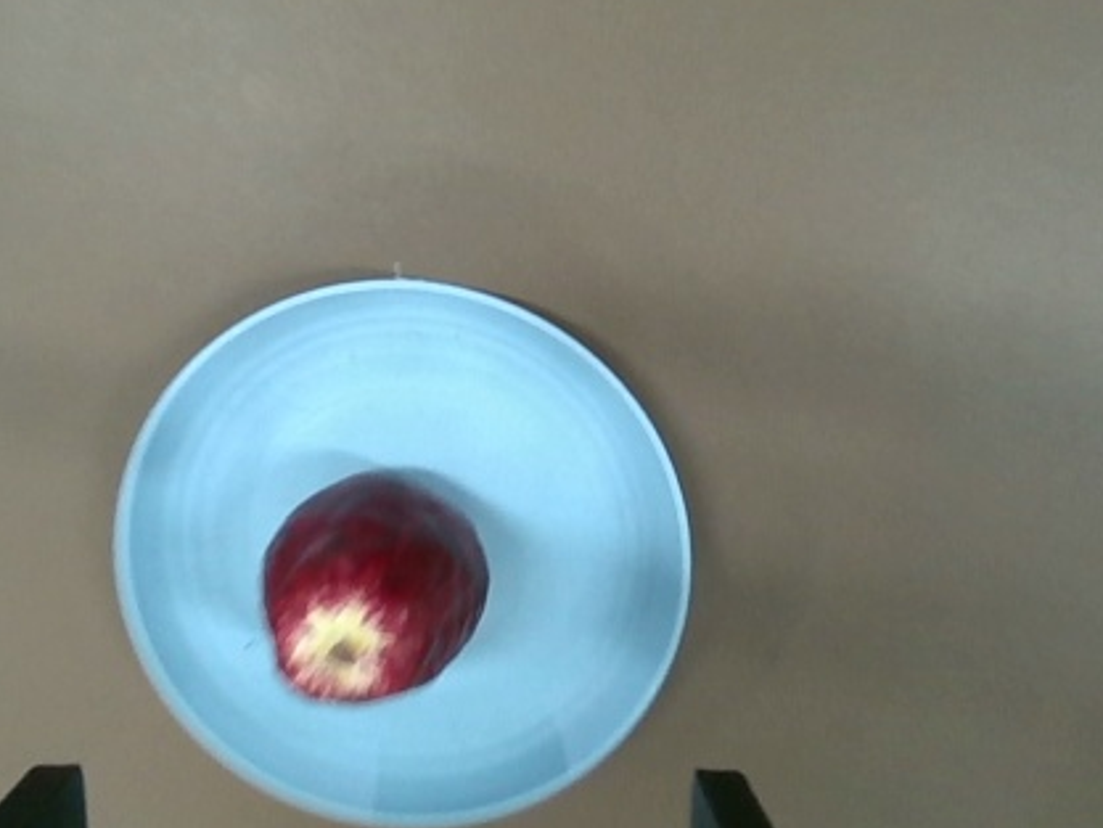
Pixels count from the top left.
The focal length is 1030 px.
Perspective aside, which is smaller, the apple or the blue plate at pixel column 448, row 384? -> The apple.
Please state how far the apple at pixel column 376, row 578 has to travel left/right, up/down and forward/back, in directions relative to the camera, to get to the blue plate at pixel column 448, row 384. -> Right 2.1 cm, up 6.0 cm, forward 5.9 cm.
